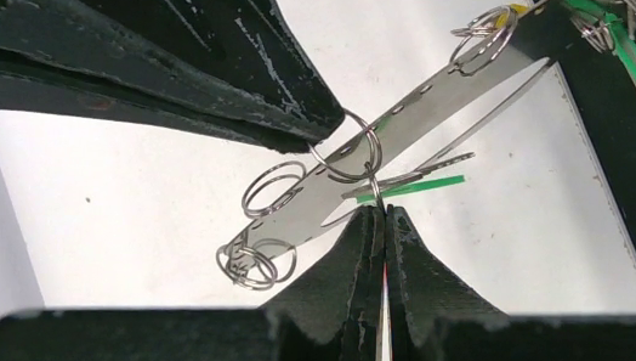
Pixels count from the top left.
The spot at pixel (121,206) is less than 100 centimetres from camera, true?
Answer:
yes
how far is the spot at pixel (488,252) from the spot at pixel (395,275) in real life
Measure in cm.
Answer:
23.3 centimetres
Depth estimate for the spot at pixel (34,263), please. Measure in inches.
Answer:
29.0 inches
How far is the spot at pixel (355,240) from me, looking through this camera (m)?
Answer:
0.113 metres
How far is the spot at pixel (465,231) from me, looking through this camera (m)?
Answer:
0.314 metres
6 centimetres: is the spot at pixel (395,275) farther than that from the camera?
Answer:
yes
